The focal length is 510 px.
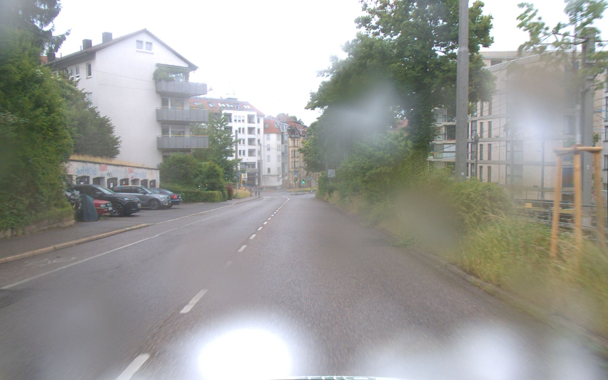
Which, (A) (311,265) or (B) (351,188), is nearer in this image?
(A) (311,265)

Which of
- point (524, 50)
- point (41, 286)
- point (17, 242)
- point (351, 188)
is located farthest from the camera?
point (351, 188)

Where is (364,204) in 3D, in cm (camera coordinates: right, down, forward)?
(308, 91, 2806)

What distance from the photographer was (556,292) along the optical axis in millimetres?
6065

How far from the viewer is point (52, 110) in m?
17.7

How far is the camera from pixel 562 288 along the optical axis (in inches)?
235

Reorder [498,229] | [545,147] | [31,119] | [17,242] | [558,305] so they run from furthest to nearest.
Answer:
1. [545,147]
2. [31,119]
3. [17,242]
4. [498,229]
5. [558,305]

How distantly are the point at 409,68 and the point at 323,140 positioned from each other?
29.8 metres

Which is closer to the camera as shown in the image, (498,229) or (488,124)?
(498,229)

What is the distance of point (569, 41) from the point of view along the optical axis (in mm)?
7318

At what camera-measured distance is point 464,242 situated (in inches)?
383

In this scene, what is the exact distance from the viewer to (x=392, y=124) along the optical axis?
28826 mm

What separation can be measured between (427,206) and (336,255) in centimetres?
320

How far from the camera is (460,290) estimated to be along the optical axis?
7.66m

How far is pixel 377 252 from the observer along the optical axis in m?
12.1

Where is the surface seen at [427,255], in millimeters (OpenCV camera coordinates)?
(2650, 1450, 11375)

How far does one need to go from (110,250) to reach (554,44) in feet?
35.5

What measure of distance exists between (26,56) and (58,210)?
4.91m

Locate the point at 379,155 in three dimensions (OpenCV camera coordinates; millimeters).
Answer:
(3043, -1273, 21999)

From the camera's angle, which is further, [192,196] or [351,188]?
[192,196]

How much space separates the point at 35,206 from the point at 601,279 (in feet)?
51.2

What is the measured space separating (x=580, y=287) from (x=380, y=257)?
546 cm

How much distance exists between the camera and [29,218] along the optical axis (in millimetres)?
15626
